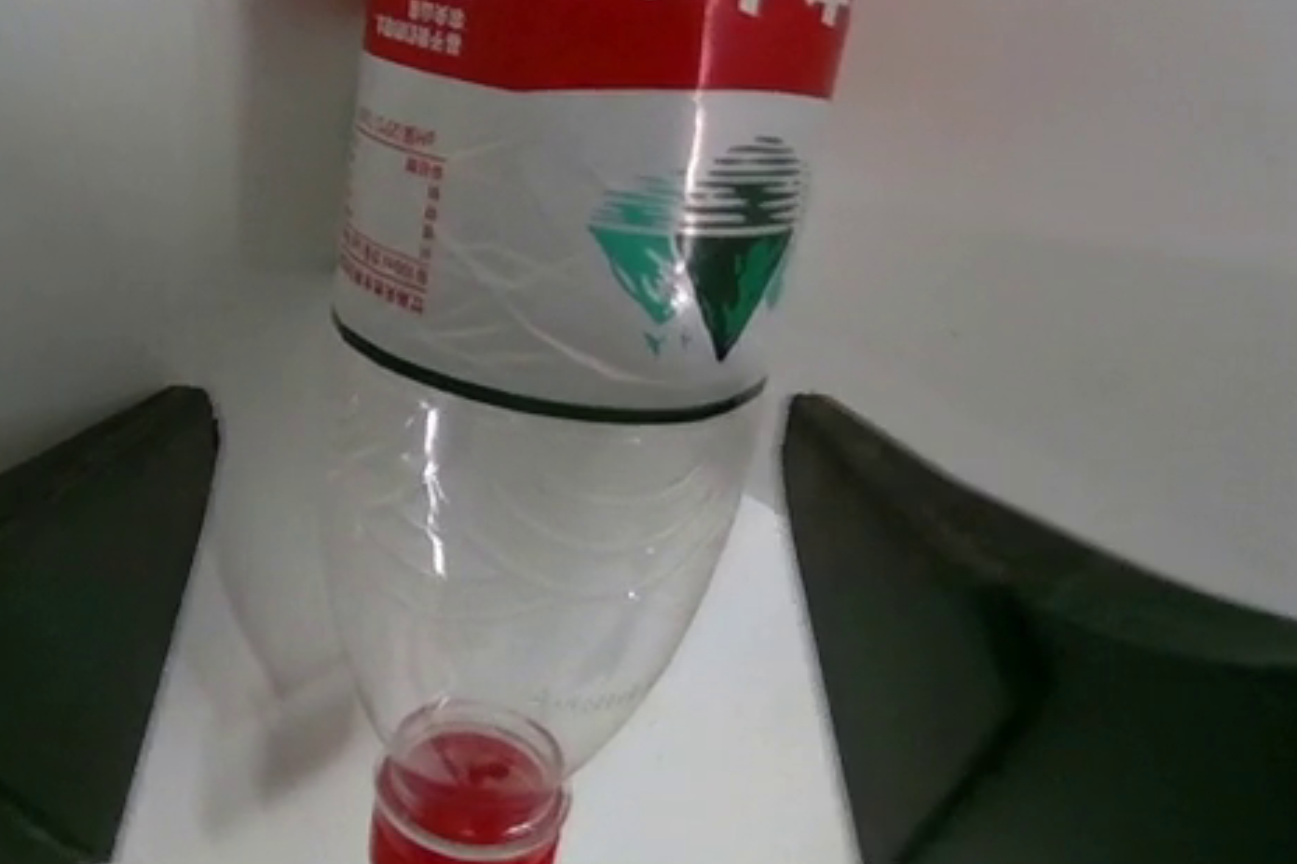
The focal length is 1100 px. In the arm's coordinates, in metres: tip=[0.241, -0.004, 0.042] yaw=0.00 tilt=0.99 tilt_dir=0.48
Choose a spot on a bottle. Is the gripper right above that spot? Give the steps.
Bottle: at (596, 166)
Spot straight below the gripper: (490, 413)
Offset right in the picture ≈ 0.001 m
Offset up in the picture ≈ 0.039 m
Picture right, in the arm's axes = (cos(yaw), sin(yaw)) = (cos(0.00), sin(0.00)) = (1.000, 0.000)
Picture up, in the arm's axes = (-sin(yaw), cos(yaw)) = (0.000, 1.000)
Move = offset right * picture right + offset up * picture up = 0.001 * (1.000, 0.000) + 0.039 * (0.000, 1.000) = (0.001, 0.039) m
Target = tip + move = (0.241, -0.004) + (0.001, 0.039) = (0.242, 0.035) m
Distance to move = sqrt(0.001^2 + 0.039^2) = 0.039 m
Lined up (within 0.02 m)? 0.039 >= 0.02, so no
